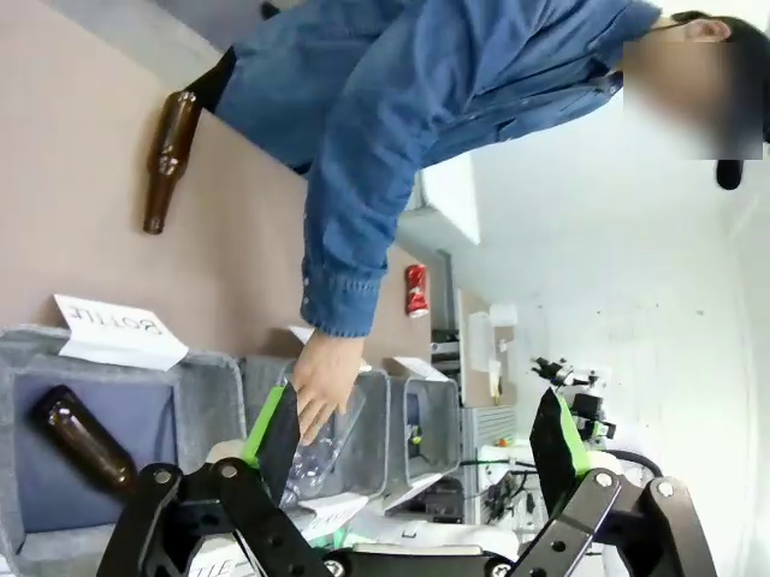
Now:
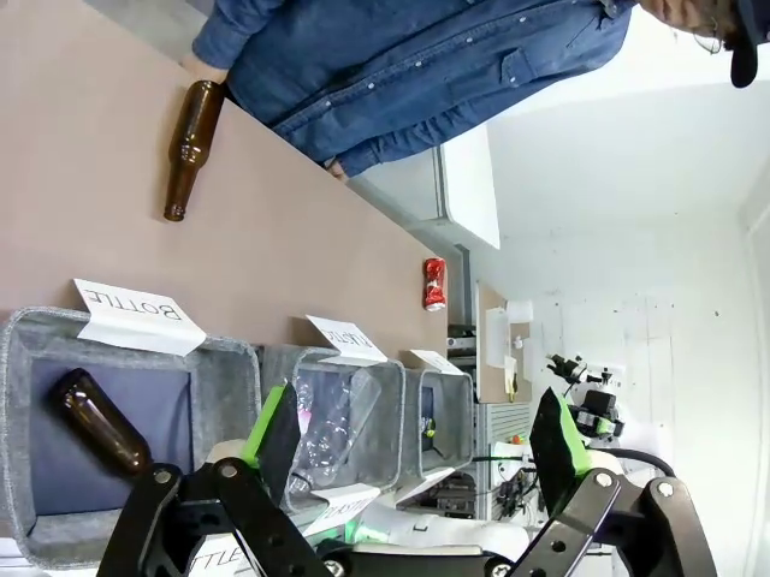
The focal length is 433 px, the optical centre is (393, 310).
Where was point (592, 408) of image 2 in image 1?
[581, 411]
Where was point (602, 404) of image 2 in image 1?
[590, 407]
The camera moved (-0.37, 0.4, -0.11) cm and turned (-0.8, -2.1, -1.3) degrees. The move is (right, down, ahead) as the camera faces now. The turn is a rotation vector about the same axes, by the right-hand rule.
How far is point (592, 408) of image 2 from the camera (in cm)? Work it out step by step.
Match in image 1: (581, 411)
Lens distortion: too large to triangulate
Depth by eye ~ 72.6 cm
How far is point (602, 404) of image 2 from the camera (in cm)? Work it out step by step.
Match in image 1: (590, 407)
Lens distortion: too large to triangulate
Depth by eye ~ 71.4 cm
